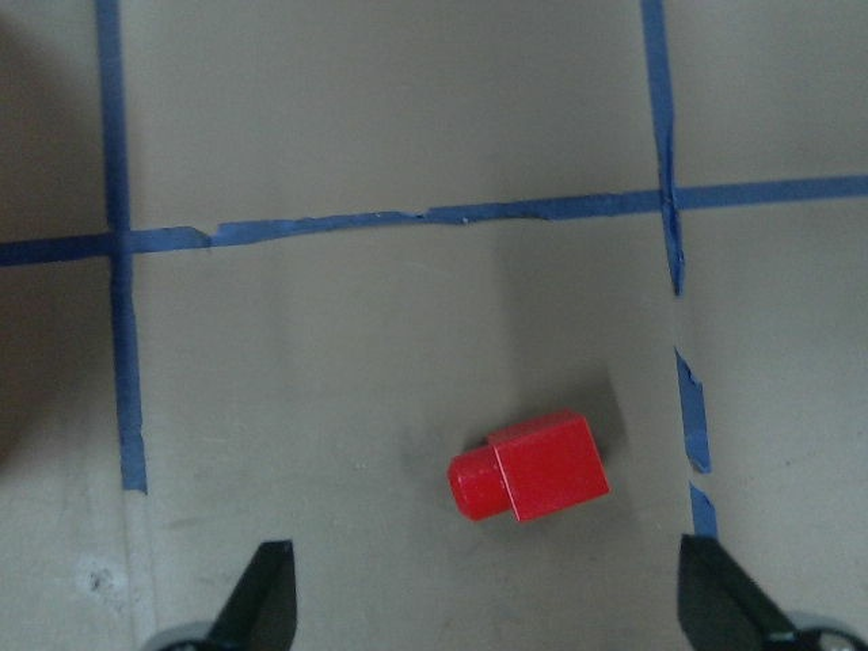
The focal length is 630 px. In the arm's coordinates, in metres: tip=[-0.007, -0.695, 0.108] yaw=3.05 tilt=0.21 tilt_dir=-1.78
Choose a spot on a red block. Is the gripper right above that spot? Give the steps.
Red block: pixel (537, 467)
Going straight down, the gripper lands at: (463, 496)
Offset right in the picture ≈ 0.028 m
Offset up in the picture ≈ 0.012 m
Picture right, in the arm's axes = (cos(yaw), sin(yaw)) = (cos(3.05), sin(3.05)) = (-0.996, 0.091)
Picture up, in the arm's axes = (-sin(yaw), cos(yaw)) = (-0.091, -0.996)
Move = offset right × picture right + offset up × picture up = 0.028 × (-0.996, 0.091) + 0.012 × (-0.091, -0.996) = (-0.029, -0.009) m
Target = tip + move = (-0.007, -0.695) + (-0.029, -0.009) = (-0.036, -0.704) m
Distance to move = √((-0.029)² + (-0.009)²) = 0.030 m
Lined up (within 0.02 m)? 0.030 ≥ 0.02, so no
